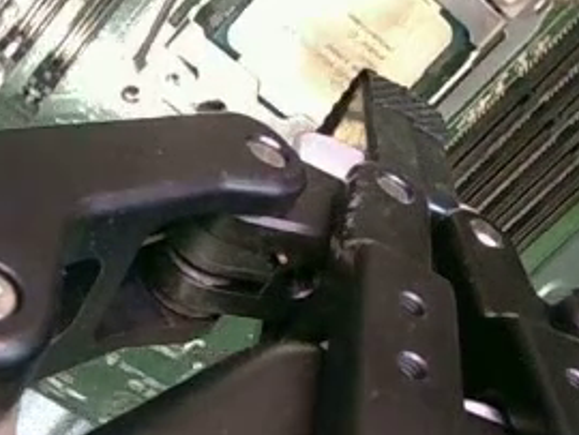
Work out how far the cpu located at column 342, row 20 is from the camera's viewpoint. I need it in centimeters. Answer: It's about 20.1 cm away.
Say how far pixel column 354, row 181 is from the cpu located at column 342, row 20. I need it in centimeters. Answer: I get 8.4 cm.
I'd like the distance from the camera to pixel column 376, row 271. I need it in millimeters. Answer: 99 mm from the camera.
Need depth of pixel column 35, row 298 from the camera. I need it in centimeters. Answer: Depth: 7.6 cm.
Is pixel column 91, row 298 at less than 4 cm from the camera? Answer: No
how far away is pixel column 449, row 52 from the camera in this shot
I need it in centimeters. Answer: It's about 20.6 cm away.
